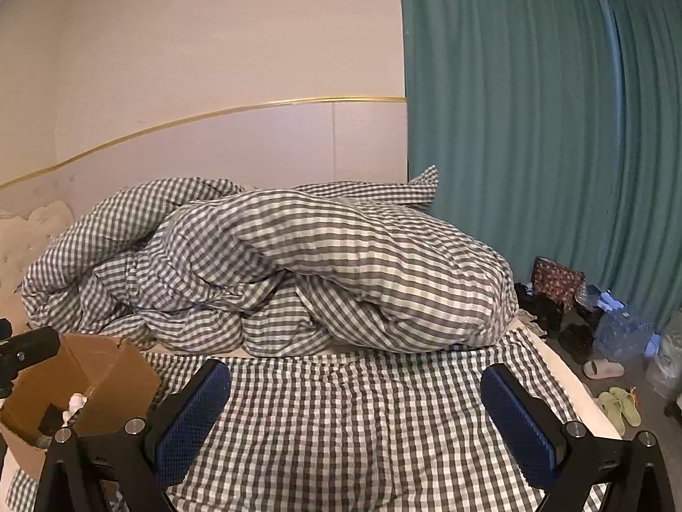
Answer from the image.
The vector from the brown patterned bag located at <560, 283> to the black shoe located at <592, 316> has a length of 35cm.
